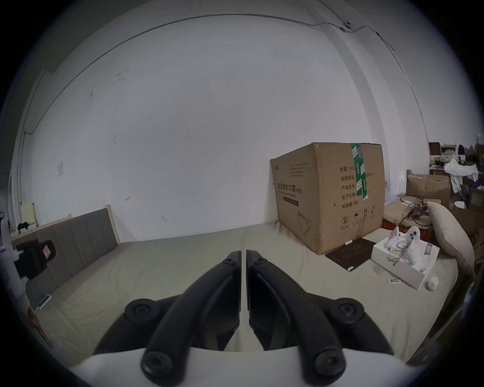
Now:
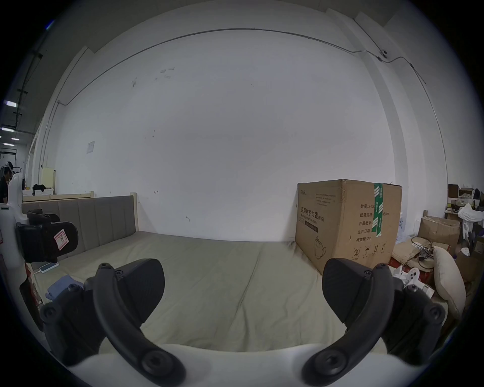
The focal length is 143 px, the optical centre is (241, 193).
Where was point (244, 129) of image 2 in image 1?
[204, 115]
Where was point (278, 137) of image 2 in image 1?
[241, 116]
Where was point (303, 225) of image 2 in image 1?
[283, 202]
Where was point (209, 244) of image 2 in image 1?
[189, 240]
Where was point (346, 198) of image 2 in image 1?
[321, 162]
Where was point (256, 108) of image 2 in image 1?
[215, 91]
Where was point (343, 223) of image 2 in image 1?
[324, 190]
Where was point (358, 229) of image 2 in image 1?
[342, 194]
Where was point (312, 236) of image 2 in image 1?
[294, 211]
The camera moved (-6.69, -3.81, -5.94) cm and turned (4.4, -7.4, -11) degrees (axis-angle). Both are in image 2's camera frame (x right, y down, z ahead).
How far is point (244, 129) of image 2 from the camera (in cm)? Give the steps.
In image 1: (204, 115)
Lens distortion: too large to triangulate
Estimated depth ~ 114.5 cm
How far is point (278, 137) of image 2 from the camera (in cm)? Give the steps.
In image 1: (241, 116)
Lens distortion: too large to triangulate
Estimated depth ~ 113.8 cm
